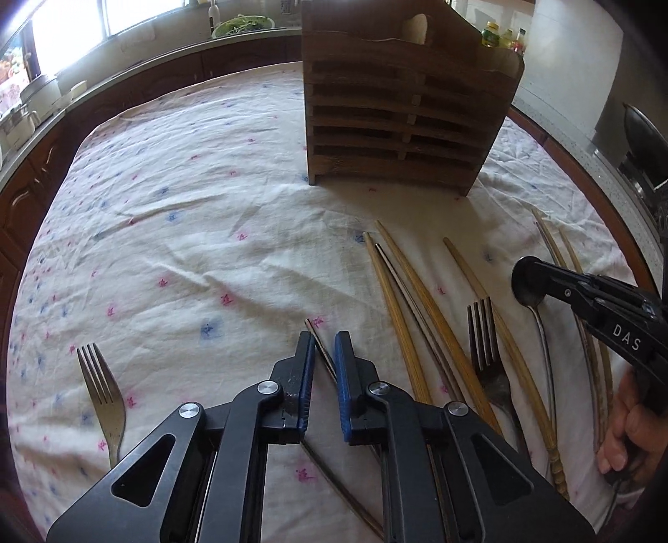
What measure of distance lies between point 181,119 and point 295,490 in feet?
1.326

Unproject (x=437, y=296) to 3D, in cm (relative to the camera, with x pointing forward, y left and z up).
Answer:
(14.3, -7.0, -1.3)

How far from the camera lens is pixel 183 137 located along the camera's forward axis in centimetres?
23.8

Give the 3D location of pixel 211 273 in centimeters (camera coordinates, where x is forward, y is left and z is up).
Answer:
(14.6, 6.6, 0.0)

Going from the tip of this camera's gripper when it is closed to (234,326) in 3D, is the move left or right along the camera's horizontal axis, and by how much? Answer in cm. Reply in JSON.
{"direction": "left", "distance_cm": 4.6}

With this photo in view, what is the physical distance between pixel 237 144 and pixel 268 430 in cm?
24.4

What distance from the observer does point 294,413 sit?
0.236 ft

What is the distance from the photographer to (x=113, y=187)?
0.647 feet

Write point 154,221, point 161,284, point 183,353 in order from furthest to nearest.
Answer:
point 154,221, point 161,284, point 183,353

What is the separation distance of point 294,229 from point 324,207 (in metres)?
0.029

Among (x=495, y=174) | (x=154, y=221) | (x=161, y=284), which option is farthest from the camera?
(x=495, y=174)

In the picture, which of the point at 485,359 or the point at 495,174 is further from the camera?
the point at 495,174

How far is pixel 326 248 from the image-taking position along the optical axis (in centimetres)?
15.8

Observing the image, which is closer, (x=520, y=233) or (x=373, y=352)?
(x=373, y=352)

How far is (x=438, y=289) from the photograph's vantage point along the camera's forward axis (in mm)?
145

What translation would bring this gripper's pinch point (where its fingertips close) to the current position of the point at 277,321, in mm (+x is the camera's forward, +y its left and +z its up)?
(2, 23, 10)

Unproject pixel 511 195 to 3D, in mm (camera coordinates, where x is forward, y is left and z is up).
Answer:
(201, -194, 80)

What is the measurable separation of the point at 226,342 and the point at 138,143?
1.019 feet

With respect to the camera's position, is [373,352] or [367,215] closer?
[373,352]

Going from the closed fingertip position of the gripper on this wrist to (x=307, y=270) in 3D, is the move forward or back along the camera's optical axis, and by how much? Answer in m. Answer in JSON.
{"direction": "forward", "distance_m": 0.019}

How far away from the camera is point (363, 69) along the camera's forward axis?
114mm

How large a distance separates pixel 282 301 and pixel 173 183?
15.7cm

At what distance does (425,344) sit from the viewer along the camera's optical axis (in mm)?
128

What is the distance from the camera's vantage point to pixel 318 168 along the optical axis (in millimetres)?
180

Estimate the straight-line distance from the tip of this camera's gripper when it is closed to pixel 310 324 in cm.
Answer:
1.0

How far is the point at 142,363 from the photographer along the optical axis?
11.4 cm

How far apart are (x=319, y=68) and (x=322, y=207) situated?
9.5 cm
